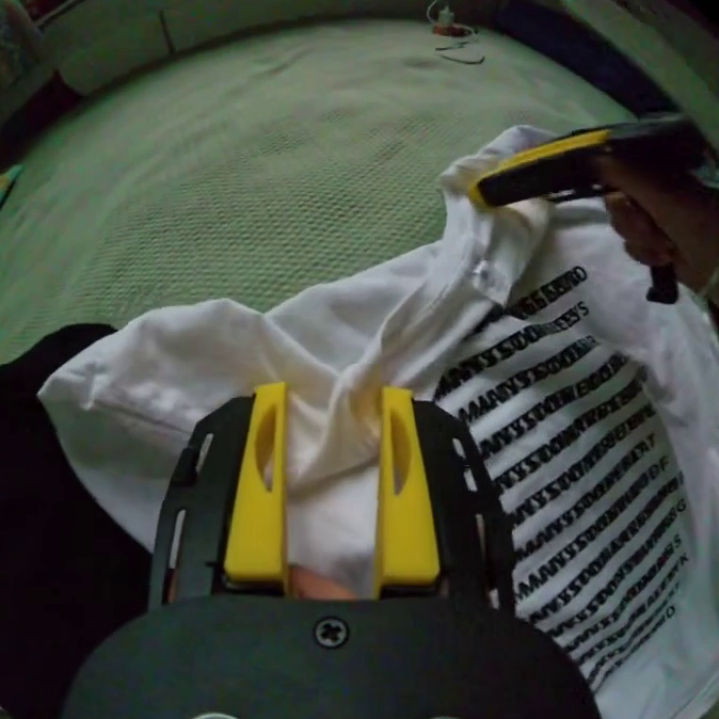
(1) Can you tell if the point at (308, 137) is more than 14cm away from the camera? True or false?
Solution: true
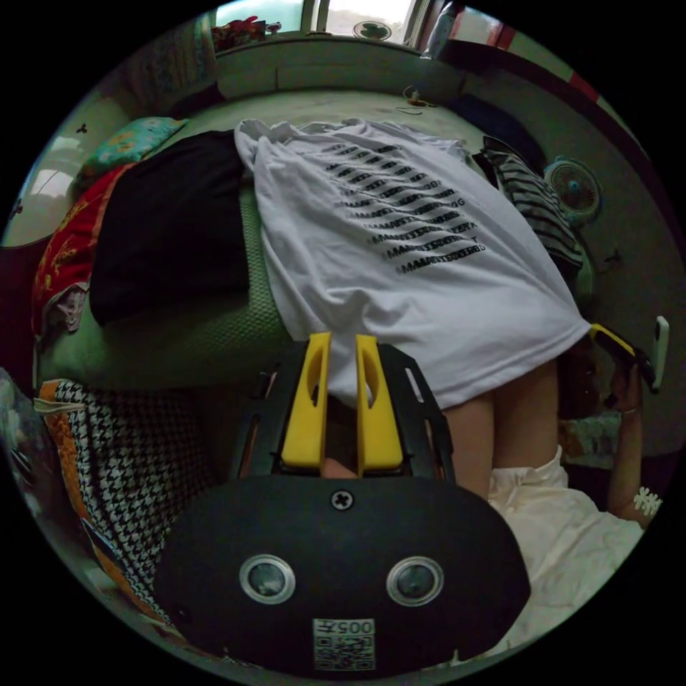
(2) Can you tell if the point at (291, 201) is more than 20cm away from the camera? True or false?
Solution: true
